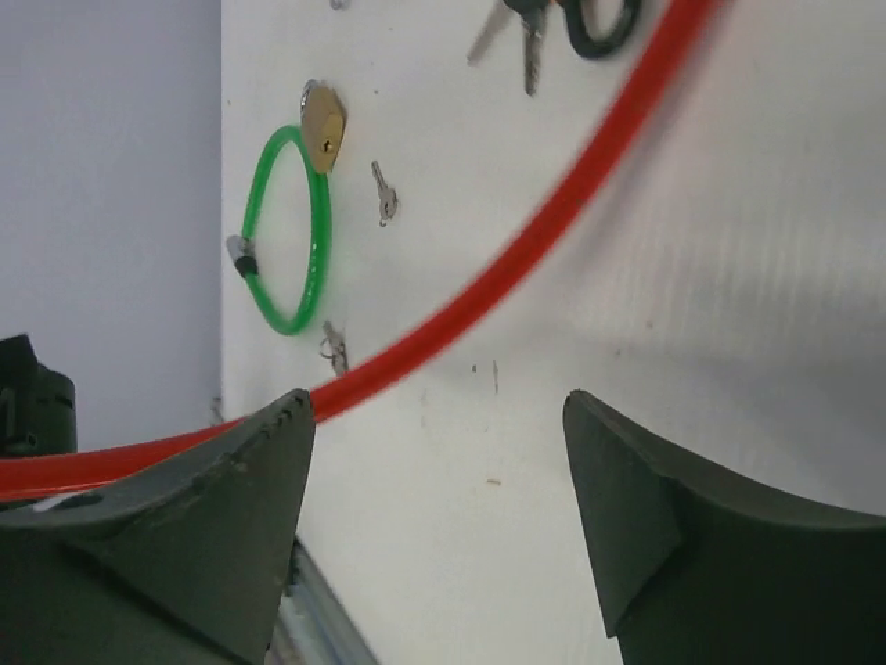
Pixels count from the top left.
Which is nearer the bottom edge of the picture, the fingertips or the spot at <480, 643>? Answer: The spot at <480, 643> is nearer the bottom of the picture than the fingertips.
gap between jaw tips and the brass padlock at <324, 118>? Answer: The fingertips are 291 mm from the brass padlock at <324, 118>.
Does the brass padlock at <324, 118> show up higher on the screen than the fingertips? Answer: Yes.
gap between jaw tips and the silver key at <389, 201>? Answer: The fingertips are 203 mm from the silver key at <389, 201>.
